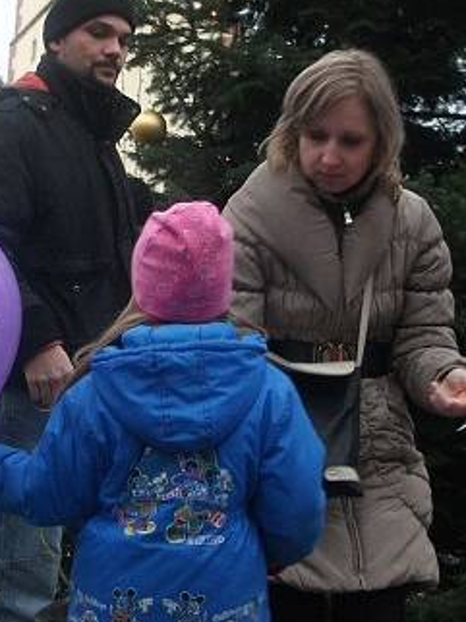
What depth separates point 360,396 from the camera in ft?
10.2

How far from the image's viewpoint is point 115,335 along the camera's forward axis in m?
2.55

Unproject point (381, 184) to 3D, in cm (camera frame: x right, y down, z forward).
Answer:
(34, -29, 318)

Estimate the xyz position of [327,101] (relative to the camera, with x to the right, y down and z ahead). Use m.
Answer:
(0.21, -0.47, 3.09)

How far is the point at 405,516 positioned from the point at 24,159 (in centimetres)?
126

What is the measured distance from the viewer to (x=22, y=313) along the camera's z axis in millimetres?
3119

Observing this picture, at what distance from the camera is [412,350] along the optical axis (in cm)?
317

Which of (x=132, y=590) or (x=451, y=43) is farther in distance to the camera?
(x=451, y=43)

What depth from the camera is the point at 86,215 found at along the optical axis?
137 inches

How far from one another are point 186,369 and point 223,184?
5363mm

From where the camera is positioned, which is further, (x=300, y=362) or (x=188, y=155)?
(x=188, y=155)

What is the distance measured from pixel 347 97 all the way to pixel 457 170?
499 cm

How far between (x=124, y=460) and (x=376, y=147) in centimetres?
106

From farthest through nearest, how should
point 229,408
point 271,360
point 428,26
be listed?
point 428,26, point 271,360, point 229,408

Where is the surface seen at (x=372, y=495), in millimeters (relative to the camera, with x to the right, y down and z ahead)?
(304, 404, 3074)

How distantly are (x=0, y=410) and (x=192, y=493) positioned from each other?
1.05 m

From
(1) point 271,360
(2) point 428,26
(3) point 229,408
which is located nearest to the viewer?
(3) point 229,408

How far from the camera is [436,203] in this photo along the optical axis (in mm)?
6584

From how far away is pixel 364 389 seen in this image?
3.15m

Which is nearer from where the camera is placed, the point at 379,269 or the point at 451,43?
the point at 379,269

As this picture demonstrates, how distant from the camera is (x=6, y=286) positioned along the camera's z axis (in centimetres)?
289

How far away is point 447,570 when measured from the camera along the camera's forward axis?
7049 millimetres

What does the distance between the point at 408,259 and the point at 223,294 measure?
761 mm
